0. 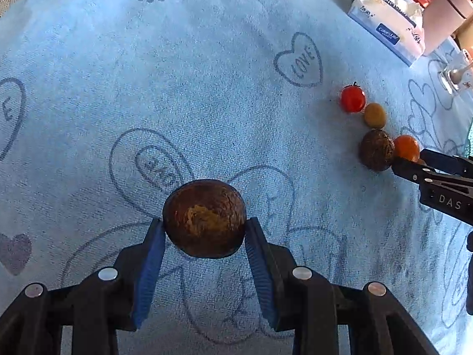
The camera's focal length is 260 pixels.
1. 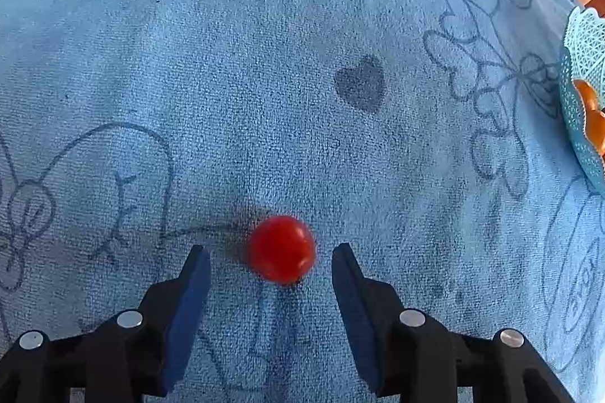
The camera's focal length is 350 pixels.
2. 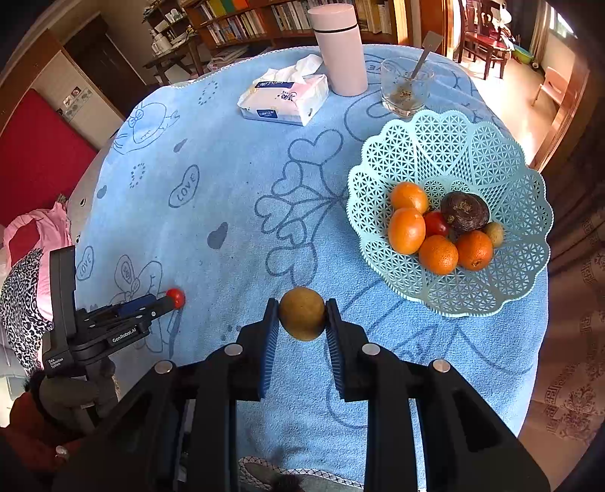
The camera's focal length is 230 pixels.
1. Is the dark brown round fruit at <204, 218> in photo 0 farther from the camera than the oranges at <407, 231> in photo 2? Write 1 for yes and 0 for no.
0
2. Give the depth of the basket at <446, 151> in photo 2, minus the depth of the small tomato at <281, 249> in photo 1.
8.1 cm
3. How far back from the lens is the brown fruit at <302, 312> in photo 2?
10.3 cm
